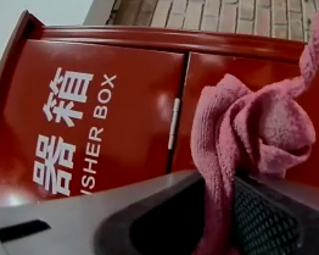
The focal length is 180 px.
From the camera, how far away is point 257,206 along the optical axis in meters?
0.08

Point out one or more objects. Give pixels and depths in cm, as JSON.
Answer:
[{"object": "pink cloth", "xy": [242, 125], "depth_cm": 9.7}]

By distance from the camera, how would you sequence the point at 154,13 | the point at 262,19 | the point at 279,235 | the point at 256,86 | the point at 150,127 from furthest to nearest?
the point at 154,13, the point at 262,19, the point at 150,127, the point at 256,86, the point at 279,235

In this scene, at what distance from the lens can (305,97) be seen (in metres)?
0.11

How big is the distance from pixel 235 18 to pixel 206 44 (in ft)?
1.57

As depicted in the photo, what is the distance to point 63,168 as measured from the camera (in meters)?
0.16

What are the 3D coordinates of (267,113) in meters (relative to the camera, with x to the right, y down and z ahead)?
(0.060, -0.005, 0.092)

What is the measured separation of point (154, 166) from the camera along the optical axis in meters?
0.14

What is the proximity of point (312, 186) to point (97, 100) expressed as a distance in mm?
175

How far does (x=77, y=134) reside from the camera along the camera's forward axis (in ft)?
0.51

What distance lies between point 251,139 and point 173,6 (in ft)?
1.97

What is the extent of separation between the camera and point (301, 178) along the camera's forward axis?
0.345ft

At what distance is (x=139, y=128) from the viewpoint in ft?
0.47

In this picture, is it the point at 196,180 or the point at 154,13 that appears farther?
the point at 154,13

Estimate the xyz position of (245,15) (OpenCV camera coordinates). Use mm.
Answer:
(260, -355, 466)

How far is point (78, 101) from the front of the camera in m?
0.16

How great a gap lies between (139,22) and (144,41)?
506 millimetres
